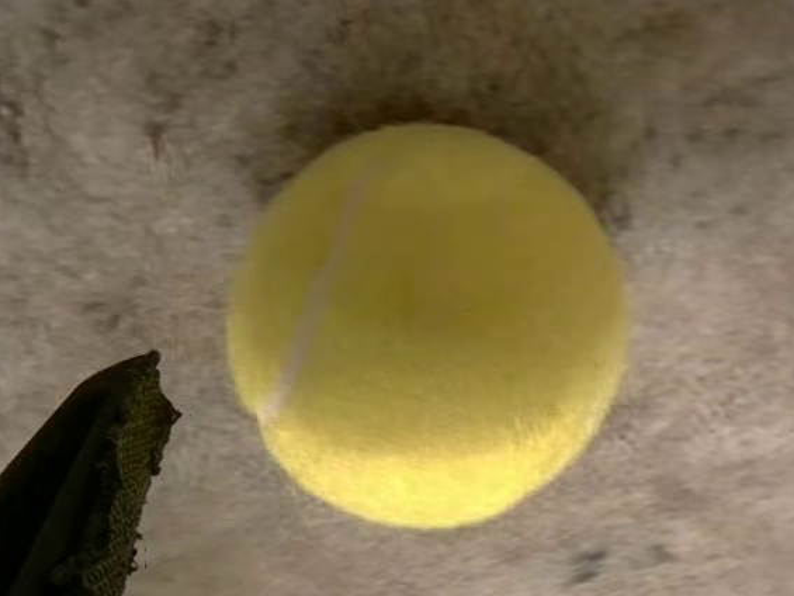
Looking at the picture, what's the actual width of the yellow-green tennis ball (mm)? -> Approximately 60 mm.
